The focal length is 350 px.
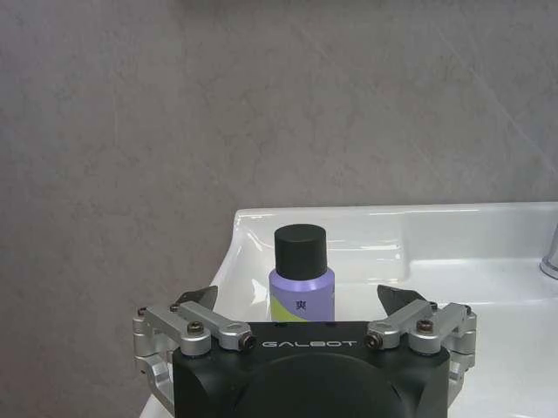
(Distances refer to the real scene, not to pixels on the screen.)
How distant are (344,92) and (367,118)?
0.043 metres

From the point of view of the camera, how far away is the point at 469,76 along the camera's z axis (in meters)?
0.400

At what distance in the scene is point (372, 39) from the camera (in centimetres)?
39.5

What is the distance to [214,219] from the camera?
47.6cm

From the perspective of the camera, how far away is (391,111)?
41.8 centimetres

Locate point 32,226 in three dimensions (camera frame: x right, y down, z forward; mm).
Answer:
(-364, 18, 498)

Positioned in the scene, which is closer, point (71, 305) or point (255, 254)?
point (255, 254)

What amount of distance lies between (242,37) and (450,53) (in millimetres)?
244

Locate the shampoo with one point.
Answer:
(301, 280)

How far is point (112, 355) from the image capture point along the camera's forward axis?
22.10 inches

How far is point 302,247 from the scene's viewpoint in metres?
0.215

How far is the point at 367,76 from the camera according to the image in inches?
16.05

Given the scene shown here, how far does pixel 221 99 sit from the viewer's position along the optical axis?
16.80 inches

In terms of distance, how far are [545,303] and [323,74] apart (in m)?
0.349

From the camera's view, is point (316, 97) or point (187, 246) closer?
point (316, 97)

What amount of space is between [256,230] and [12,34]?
15.25 inches

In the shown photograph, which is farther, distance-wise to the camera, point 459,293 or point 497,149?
point 497,149

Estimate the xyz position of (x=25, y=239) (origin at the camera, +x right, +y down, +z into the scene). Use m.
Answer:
(-0.379, 0.038, 0.505)
